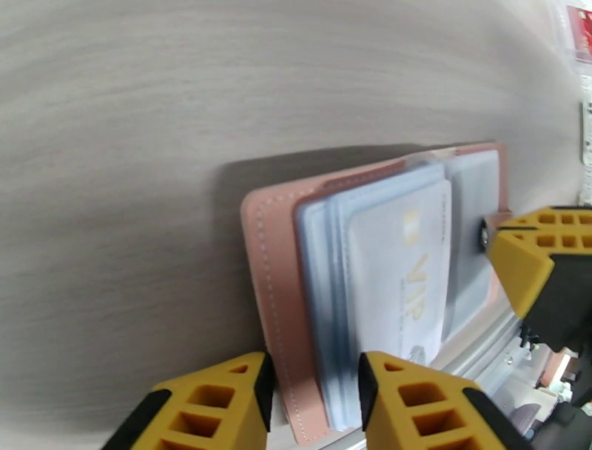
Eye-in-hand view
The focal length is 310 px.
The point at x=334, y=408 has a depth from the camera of 9.3 cm.
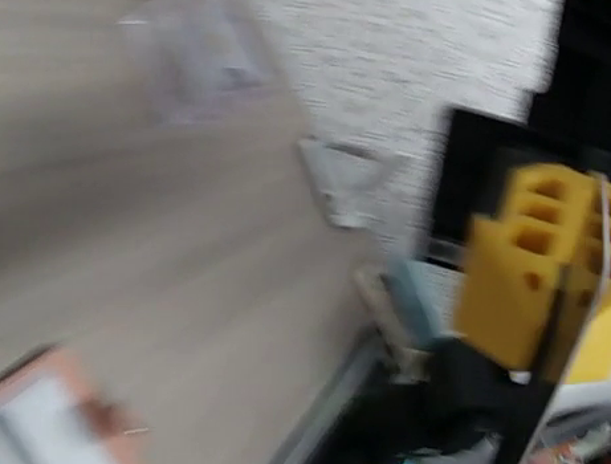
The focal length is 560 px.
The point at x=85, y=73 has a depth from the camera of 38.5 cm.
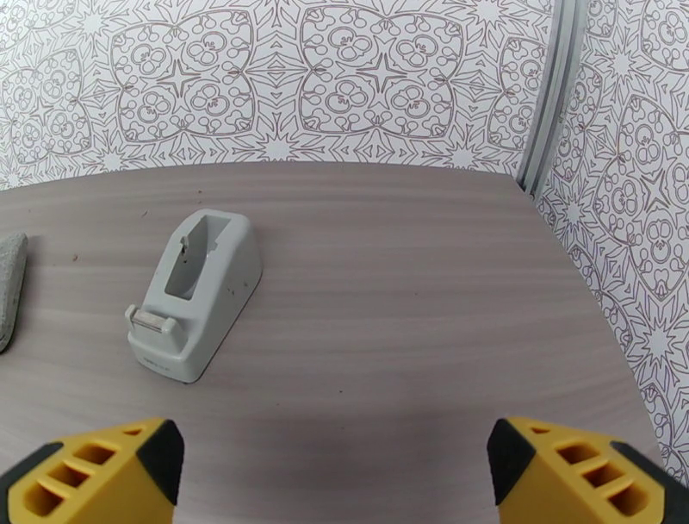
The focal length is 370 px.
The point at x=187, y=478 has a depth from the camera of 15.4 cm.
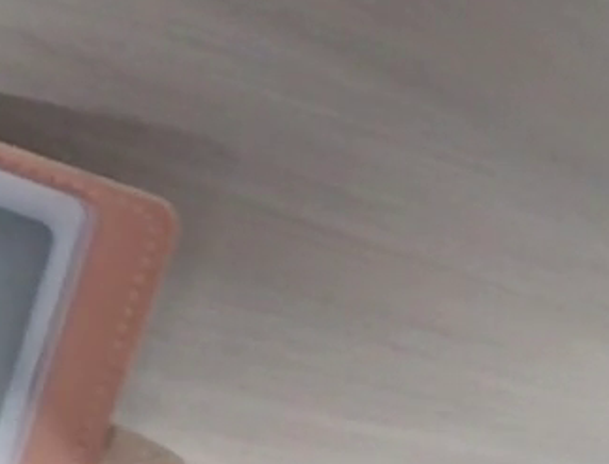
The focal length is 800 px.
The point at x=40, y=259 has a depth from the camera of 14.1 cm.
